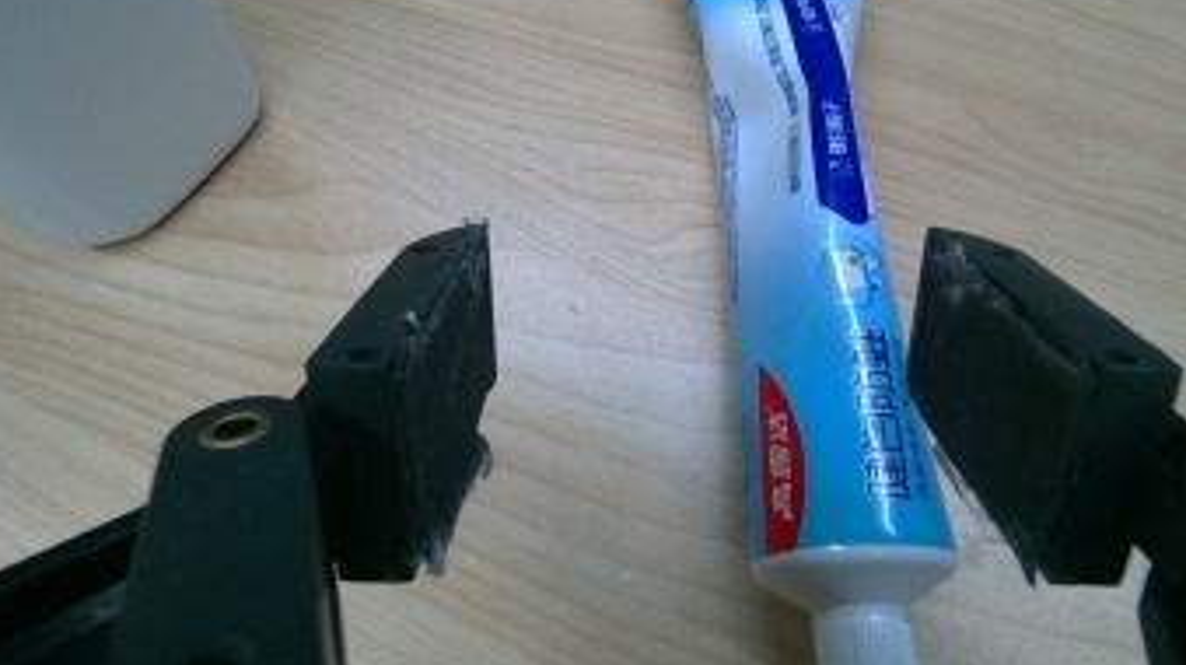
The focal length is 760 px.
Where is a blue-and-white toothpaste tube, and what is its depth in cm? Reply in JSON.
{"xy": [851, 533], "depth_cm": 12.8}
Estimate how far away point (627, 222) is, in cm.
20.5
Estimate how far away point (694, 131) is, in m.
0.220
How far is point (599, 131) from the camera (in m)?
0.221
